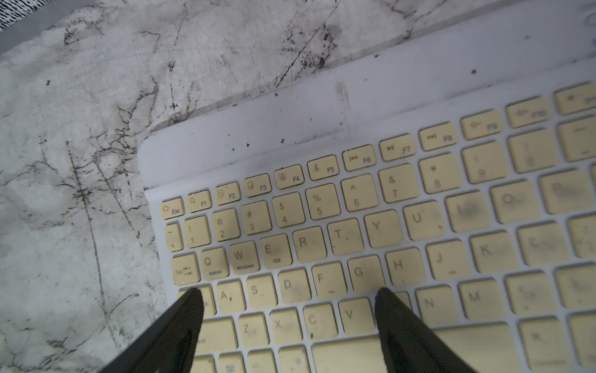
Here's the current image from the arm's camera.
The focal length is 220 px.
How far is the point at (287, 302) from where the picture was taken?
It's 10.8 cm away.

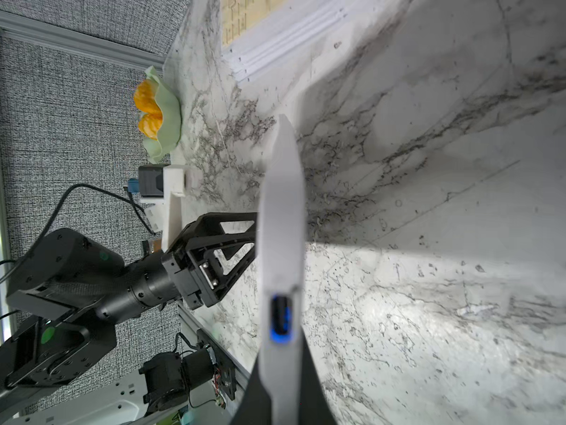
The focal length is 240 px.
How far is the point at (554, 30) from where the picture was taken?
It's 12.1 cm away.

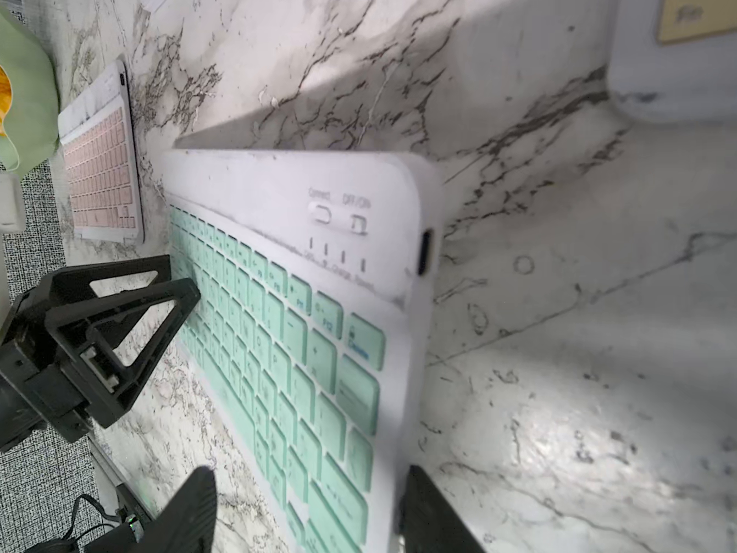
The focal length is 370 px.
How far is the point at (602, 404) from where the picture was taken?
It's 11.5 cm away.

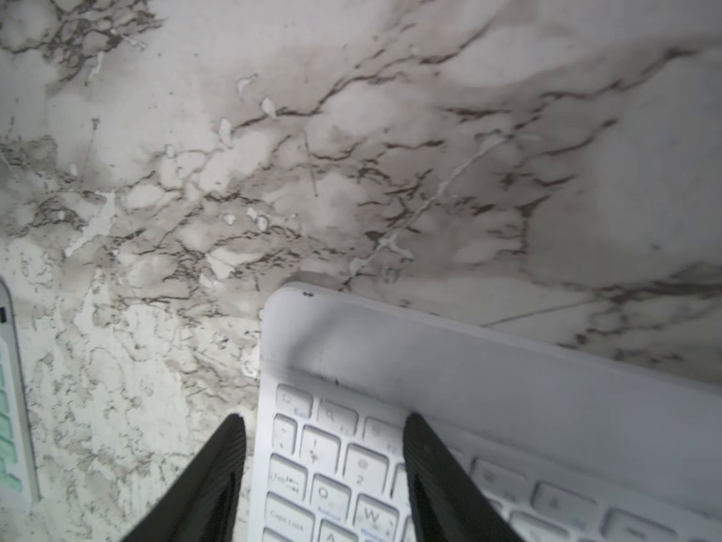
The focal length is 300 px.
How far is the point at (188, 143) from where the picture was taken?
It's 10.7 cm away.

